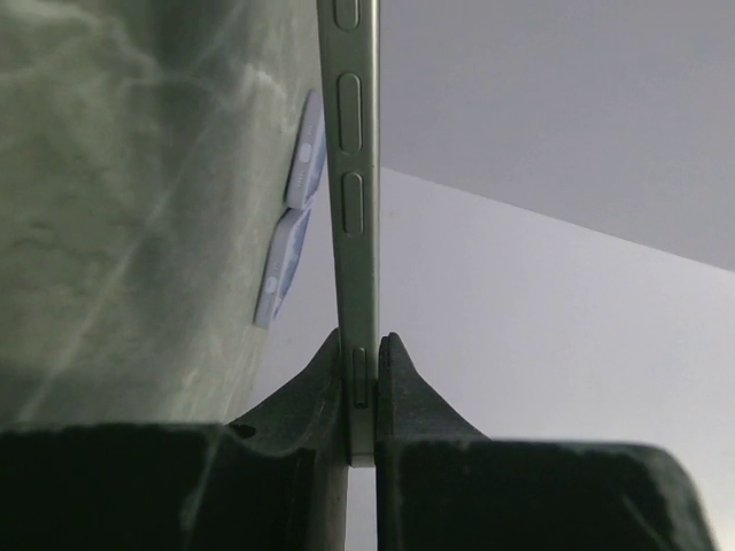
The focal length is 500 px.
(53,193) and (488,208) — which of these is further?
(488,208)

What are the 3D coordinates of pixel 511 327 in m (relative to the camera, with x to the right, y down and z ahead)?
(0.173, 0.063, 0.587)

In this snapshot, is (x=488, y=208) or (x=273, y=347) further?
(x=488, y=208)

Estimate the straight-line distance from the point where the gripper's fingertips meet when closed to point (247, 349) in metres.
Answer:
0.219

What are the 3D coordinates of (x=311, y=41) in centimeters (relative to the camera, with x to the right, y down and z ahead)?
(-2.9, -12.2, 25.9)

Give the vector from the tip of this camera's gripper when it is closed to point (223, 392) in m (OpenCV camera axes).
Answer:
(-0.080, 0.046, 0.129)

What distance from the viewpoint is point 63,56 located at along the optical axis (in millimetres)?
60

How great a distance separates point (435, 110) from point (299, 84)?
0.302 meters

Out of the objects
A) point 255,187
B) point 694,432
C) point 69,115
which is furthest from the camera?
point 694,432

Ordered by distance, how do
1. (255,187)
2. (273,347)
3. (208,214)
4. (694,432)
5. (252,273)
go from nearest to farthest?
1. (208,214)
2. (255,187)
3. (252,273)
4. (273,347)
5. (694,432)

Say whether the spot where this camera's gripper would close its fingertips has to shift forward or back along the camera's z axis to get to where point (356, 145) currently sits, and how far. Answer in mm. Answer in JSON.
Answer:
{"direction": "back", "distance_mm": 69}

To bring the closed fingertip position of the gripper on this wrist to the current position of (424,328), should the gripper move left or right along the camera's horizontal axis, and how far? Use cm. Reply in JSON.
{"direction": "right", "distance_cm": 6.5}

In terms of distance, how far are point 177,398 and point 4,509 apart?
144 mm

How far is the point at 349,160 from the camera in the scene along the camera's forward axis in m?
0.081

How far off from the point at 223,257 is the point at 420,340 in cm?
40.0

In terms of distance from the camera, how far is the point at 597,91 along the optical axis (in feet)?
1.506

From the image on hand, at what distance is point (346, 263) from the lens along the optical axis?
0.090 m

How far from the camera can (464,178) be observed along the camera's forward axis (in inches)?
24.58

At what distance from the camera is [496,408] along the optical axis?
54.6 centimetres

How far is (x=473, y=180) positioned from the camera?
2.047 feet

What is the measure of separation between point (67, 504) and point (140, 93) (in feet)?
0.228

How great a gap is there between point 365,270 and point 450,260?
1.719 feet

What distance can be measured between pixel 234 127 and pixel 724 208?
0.632 m

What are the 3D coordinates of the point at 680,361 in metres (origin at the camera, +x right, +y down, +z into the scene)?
(0.400, 0.109, 0.612)

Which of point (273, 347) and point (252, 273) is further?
point (273, 347)

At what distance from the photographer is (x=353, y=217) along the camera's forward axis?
8.6 centimetres

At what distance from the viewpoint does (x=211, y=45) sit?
0.363ft
